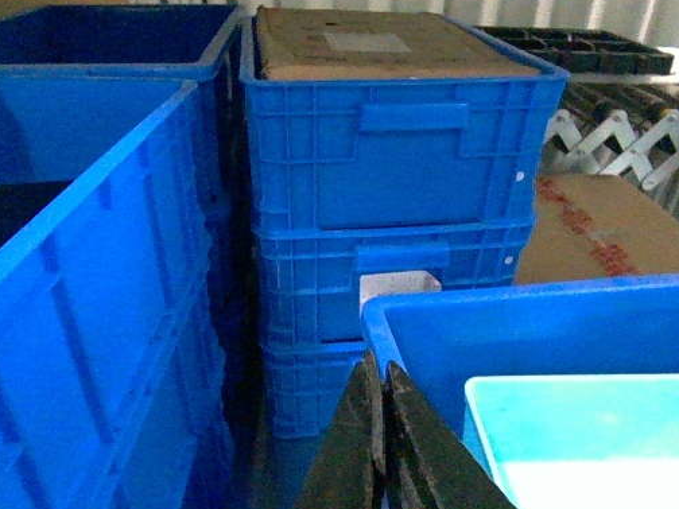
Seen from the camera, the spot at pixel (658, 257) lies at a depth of 32.8 in.
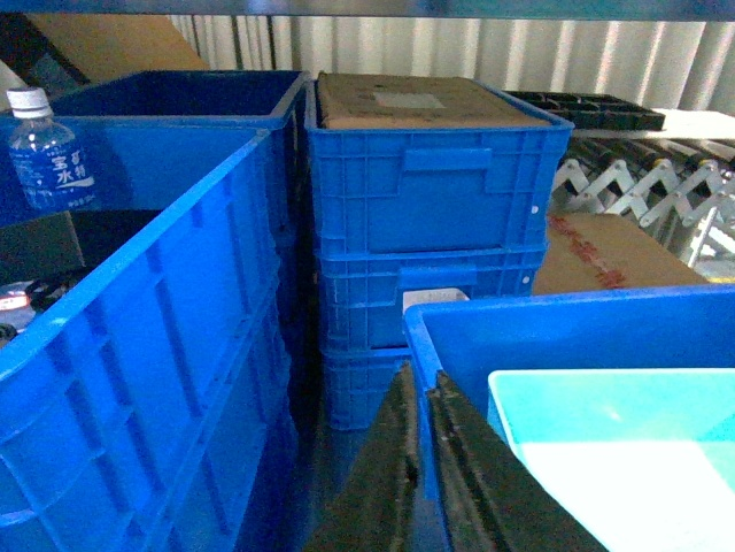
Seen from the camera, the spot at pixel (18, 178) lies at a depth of 19.6 in.
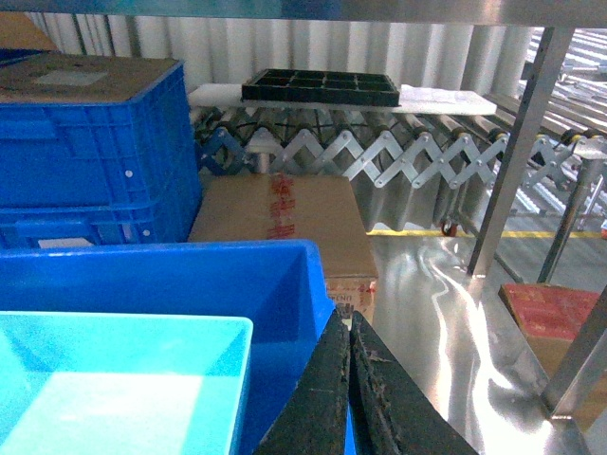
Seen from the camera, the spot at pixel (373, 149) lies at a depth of 42.4 in.
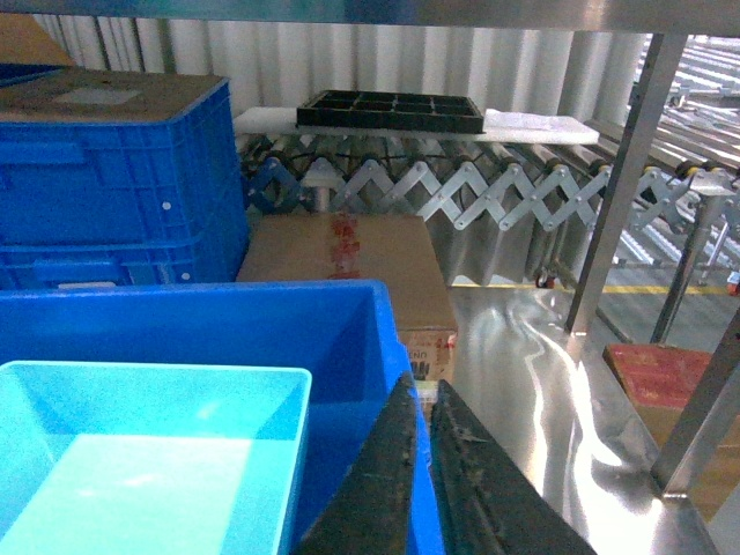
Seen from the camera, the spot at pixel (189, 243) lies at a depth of 25.1 in.
